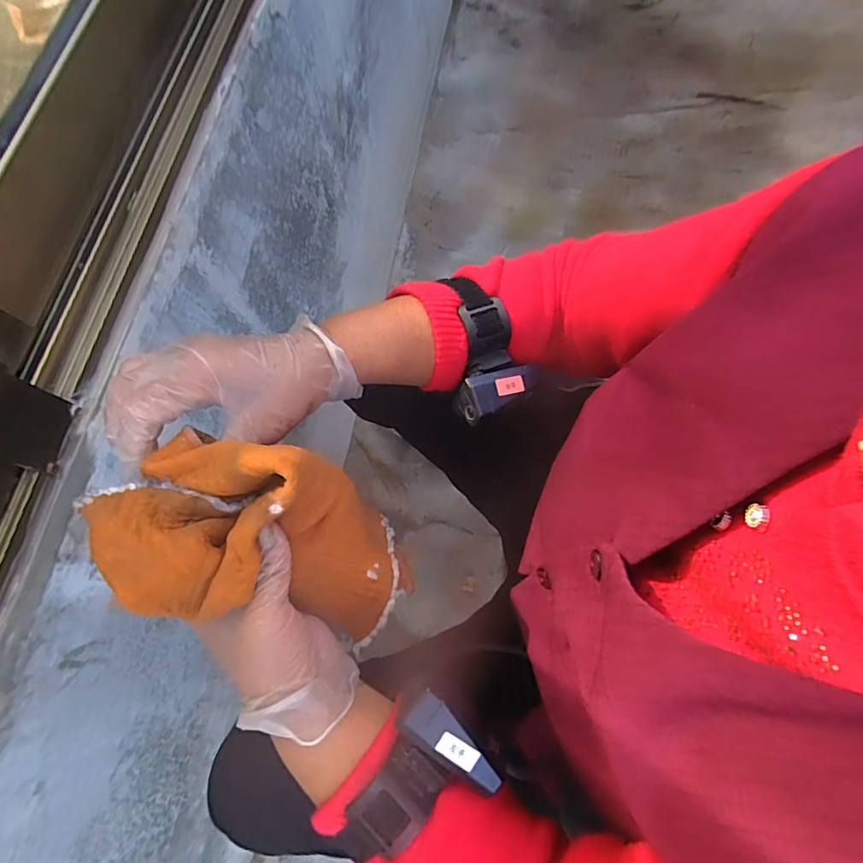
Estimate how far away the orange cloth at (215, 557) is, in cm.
29.1
